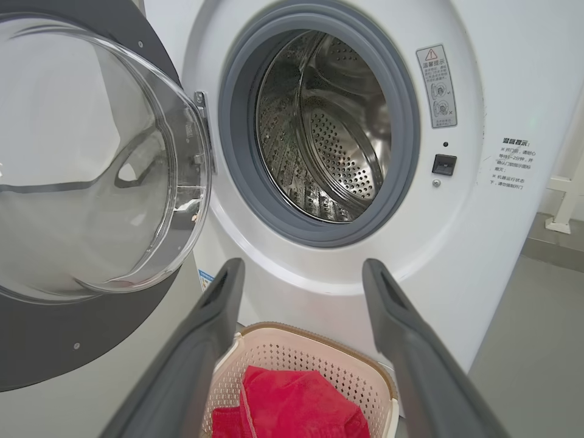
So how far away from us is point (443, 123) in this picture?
approx. 32.6 cm

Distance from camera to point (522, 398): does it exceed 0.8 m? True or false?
false

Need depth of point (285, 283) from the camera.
approx. 54.3 cm

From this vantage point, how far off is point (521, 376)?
approx. 59.2 cm

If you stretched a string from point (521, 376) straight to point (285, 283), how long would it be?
approx. 54.8 cm

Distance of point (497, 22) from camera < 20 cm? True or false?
false

